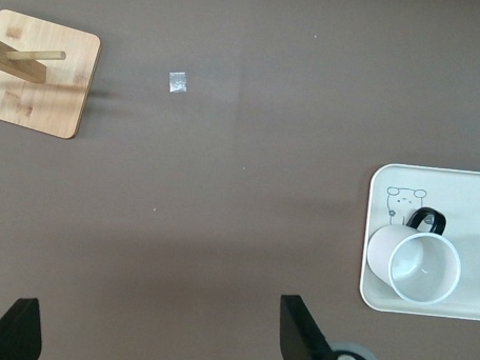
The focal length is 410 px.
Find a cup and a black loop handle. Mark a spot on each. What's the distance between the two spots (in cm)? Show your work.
Cup: at (418, 262), depth ≈ 59.0 cm
Black loop handle: at (415, 220), depth ≈ 58.8 cm
Difference across the image ≈ 6.2 cm
Depth difference = 59.0 − 58.8 = 0.2 cm
Distance = √(difference across the image² + depth difference²) = √(6.2² + 0.2²) = 6.2 cm
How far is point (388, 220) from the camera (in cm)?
61.0
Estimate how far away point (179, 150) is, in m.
0.615
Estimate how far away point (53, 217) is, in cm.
61.7
